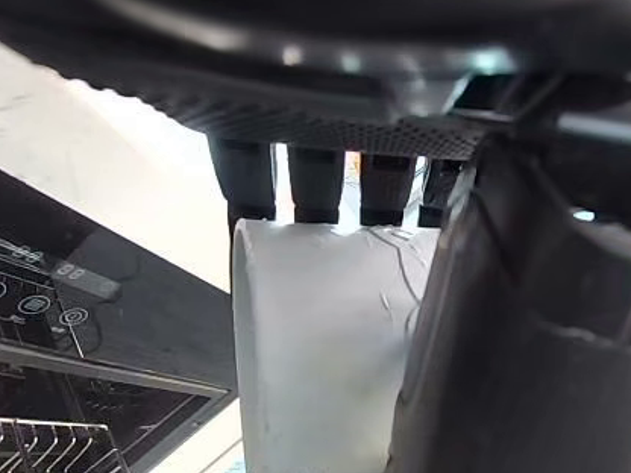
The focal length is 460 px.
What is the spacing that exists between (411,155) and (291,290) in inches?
1.57

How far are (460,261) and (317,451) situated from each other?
0.213 ft

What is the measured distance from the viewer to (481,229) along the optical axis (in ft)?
0.185

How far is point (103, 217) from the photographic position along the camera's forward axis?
0.240m

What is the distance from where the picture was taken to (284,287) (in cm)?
10.5

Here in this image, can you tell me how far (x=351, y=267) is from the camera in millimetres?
112

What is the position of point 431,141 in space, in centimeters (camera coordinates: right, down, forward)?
(2.3, -1.9, 9.0)

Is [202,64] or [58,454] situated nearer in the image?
[202,64]

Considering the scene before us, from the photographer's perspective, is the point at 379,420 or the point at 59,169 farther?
the point at 59,169

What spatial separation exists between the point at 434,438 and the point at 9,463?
1.642ft

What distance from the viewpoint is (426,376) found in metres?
0.065

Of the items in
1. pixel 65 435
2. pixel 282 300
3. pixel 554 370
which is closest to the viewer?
pixel 554 370

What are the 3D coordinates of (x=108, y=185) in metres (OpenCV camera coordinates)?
(-0.091, -0.022, 0.230)

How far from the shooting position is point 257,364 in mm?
100

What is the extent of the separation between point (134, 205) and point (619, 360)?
0.762ft

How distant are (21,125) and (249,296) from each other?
0.456ft

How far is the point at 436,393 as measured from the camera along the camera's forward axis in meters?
0.062

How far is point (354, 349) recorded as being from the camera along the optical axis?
100mm

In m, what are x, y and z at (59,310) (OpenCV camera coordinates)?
(-0.171, 0.051, 0.348)

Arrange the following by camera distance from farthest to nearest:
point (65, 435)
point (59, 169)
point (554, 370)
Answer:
point (65, 435)
point (59, 169)
point (554, 370)

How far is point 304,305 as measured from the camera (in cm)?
10.3

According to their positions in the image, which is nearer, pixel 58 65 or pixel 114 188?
pixel 58 65

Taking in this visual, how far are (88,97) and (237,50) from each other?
0.176 m
